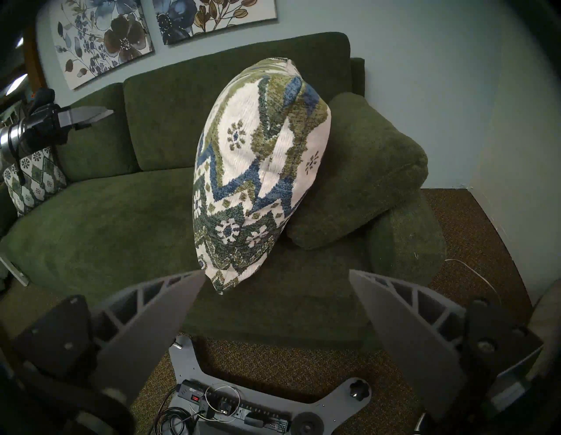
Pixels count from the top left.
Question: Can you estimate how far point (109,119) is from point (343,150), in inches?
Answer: About 43.8in, straight-line.

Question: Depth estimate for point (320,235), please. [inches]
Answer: It's about 16.1in away.

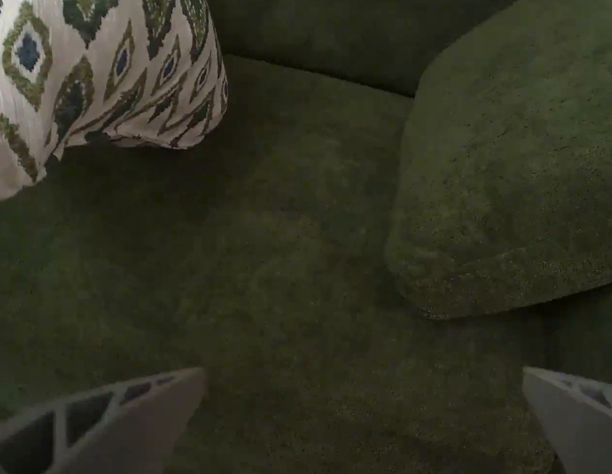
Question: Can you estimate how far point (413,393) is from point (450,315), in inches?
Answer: About 2.8in, straight-line.

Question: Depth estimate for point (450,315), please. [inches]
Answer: It's about 14.5in away.

